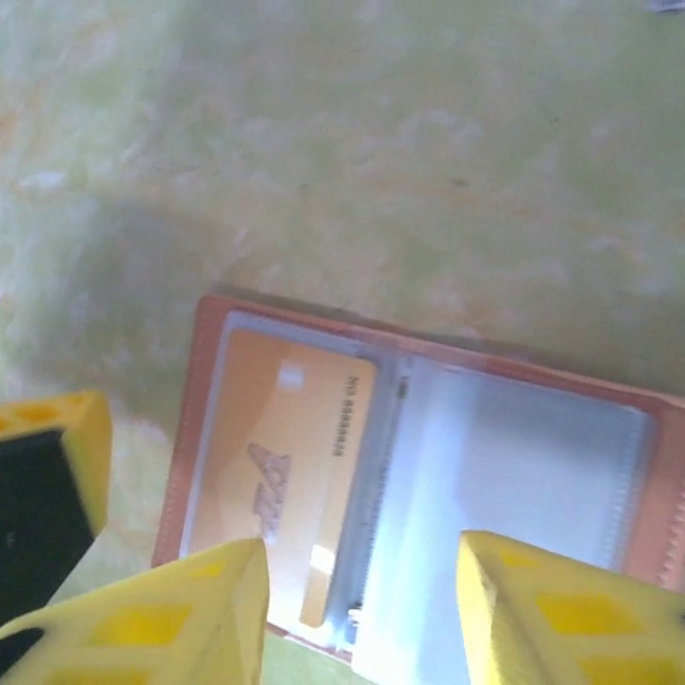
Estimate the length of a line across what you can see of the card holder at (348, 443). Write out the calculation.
True span ≈ 16.4 cm
Edge pixels: (174, 454), (679, 576)
Apparent span = √((679 − 174)² + (576 − 454)²) = 520 px
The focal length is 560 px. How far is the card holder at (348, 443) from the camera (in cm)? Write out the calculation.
Distance = focal length × true span / apparent span = 560 × 16.4 / 520 = 17.7 cm
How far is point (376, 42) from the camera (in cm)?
17.9
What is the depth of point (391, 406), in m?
0.166
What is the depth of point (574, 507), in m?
0.146
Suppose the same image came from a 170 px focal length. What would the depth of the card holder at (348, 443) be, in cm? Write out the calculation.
Distance = focal length × true span / apparent span = 170 × 16.4 / 520 = 5.4 cm
